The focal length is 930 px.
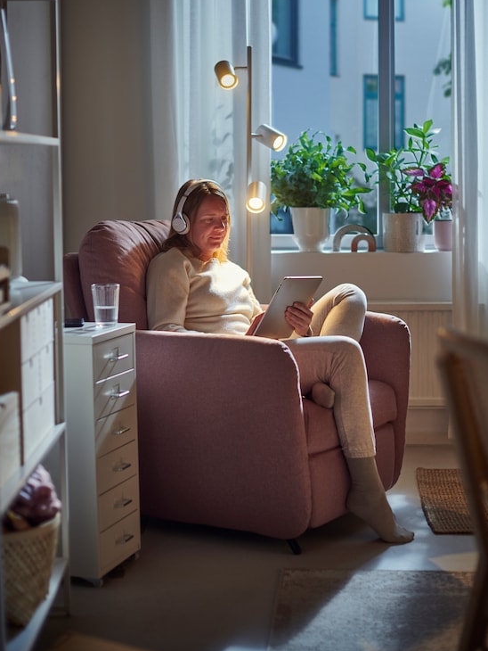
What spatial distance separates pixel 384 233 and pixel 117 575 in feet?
7.01

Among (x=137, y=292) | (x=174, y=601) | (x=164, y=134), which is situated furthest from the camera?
(x=164, y=134)

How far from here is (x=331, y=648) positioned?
2.14m

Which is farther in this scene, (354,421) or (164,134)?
(164,134)

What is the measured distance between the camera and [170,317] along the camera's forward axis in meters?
2.97

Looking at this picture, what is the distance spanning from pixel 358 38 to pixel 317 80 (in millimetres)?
268

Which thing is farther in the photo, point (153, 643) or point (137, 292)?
point (137, 292)

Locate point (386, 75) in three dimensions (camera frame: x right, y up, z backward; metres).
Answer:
(0.65, 1.13, -4.23)

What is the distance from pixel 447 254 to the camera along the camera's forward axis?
4072 mm

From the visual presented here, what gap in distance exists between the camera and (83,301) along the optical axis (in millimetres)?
2977

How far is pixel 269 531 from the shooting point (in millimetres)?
2735

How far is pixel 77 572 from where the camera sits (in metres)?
2.52

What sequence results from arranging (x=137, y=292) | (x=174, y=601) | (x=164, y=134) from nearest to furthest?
(x=174, y=601) → (x=137, y=292) → (x=164, y=134)

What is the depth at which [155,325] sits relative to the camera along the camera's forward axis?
2.95 meters

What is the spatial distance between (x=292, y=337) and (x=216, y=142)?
3.71 feet

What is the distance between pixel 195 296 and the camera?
3112mm

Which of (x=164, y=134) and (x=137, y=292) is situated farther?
(x=164, y=134)

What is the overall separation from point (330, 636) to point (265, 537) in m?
0.71

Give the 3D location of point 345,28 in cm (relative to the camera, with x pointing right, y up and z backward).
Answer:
(47, 138, -433)

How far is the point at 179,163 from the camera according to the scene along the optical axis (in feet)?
12.8

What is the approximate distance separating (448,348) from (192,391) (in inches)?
53.7

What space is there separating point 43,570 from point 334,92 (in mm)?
2963

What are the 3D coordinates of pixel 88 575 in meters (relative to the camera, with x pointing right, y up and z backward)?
(-0.42, -0.67, -2.50)
